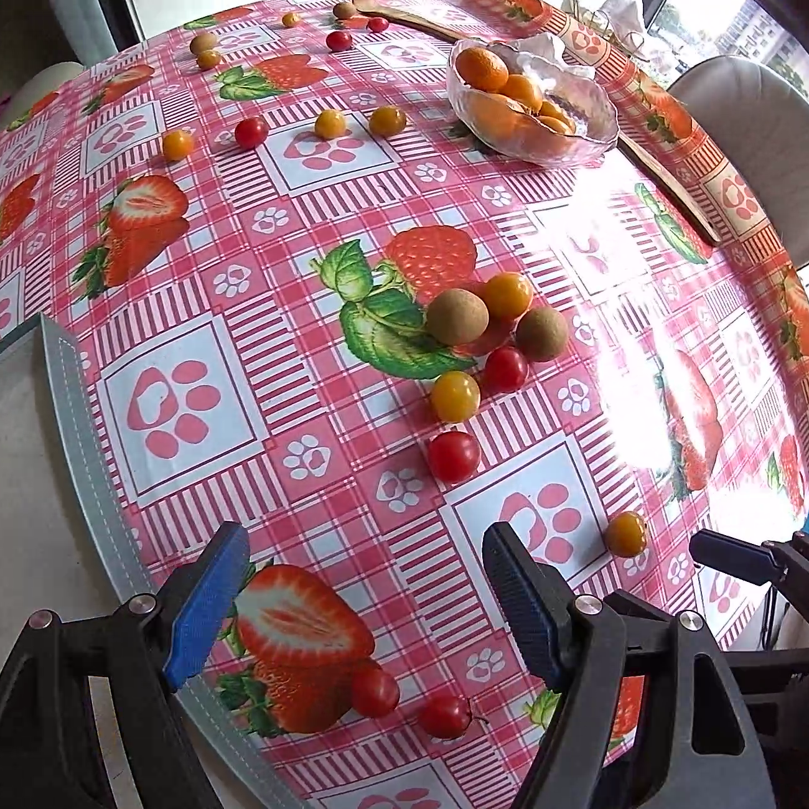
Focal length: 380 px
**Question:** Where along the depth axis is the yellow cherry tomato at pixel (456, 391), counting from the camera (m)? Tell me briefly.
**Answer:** Approximately 0.149 m.

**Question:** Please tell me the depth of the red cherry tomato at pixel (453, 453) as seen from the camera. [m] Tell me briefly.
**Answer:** Approximately 0.146 m.

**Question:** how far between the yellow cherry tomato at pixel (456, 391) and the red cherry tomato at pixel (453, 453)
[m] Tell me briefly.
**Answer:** That's roughly 0.024 m.

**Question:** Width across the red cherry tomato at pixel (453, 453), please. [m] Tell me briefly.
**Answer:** That'd be about 0.021 m.

